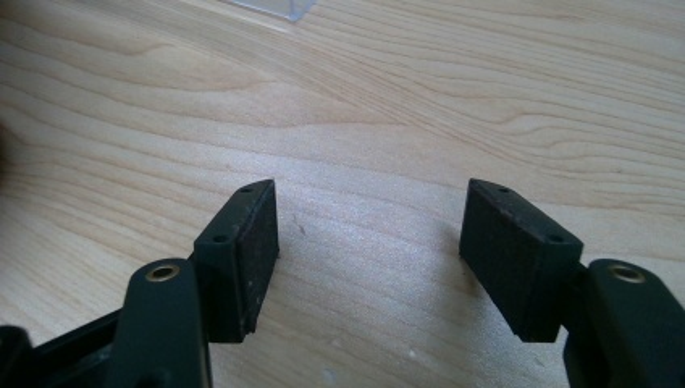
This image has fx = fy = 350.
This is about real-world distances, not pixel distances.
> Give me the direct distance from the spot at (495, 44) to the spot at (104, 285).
18.0 cm
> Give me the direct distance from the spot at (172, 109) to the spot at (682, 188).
19.3 cm
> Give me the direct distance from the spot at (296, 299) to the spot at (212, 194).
4.7 cm
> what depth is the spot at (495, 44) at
15.9 cm
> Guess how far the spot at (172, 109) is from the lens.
13.9 cm
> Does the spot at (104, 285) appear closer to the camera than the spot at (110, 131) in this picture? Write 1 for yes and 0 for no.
1
